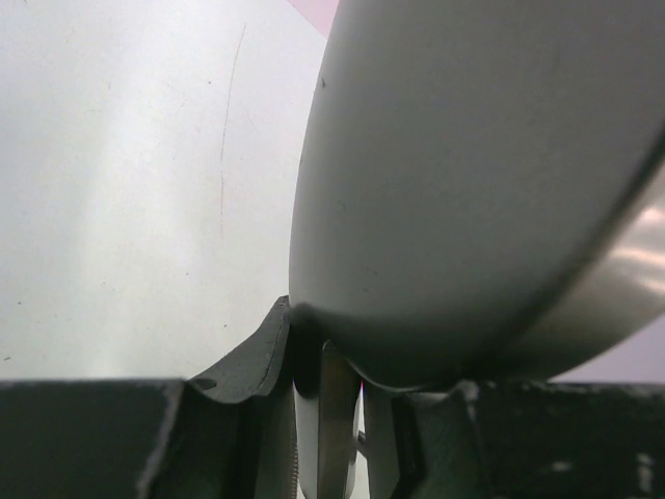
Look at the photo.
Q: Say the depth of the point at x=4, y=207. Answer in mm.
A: 246 millimeters
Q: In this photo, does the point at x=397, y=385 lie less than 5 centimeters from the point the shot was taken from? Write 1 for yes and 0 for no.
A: 0
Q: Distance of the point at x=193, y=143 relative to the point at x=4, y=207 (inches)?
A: 6 inches
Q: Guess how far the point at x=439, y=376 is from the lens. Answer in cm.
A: 6 centimeters
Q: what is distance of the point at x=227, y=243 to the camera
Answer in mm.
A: 369 millimeters
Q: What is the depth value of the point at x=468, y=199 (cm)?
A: 6 centimeters
